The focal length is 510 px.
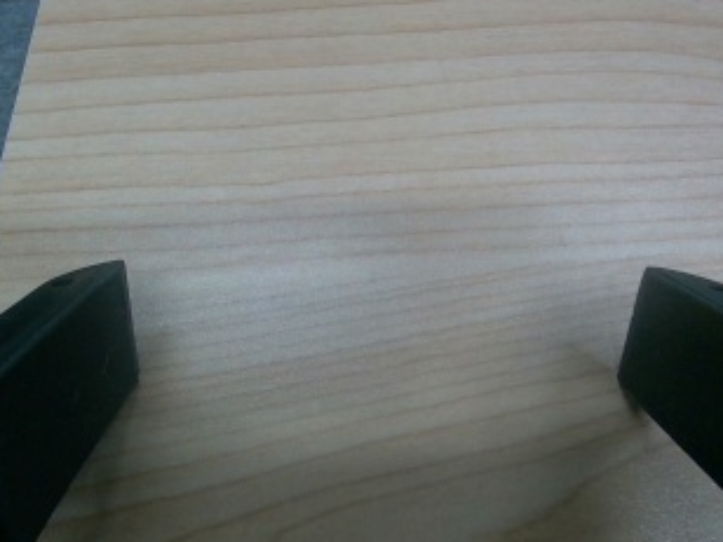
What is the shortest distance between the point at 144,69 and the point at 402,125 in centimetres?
6.9

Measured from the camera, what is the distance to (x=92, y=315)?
71 millimetres

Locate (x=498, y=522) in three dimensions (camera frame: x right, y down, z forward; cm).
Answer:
(2.5, 4.6, 9.4)

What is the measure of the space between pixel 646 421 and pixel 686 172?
62 millimetres

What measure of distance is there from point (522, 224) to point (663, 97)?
56 mm

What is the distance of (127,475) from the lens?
0.09 m

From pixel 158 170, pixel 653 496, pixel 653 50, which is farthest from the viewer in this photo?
pixel 653 50

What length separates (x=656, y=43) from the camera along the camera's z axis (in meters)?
0.14

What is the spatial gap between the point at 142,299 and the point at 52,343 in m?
0.04

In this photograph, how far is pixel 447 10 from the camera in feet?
0.47

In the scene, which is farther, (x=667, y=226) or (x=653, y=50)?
(x=653, y=50)

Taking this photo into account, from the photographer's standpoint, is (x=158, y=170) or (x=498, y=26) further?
(x=498, y=26)

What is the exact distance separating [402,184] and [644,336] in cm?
5.9

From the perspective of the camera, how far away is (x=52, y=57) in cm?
13.0

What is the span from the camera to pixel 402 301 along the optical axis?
10.9 centimetres

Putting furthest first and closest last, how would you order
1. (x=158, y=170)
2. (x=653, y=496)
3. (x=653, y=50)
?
(x=653, y=50) → (x=158, y=170) → (x=653, y=496)

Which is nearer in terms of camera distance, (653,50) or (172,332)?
(172,332)

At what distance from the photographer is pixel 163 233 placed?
11.2 cm

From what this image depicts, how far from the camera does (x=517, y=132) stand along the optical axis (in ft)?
0.42

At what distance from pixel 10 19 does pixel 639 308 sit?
3.710 feet

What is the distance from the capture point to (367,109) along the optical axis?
0.421 ft

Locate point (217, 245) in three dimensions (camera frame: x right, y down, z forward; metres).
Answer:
(-0.032, -0.006, 0.112)

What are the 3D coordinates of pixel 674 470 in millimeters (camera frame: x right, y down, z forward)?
(59, 38, 99)
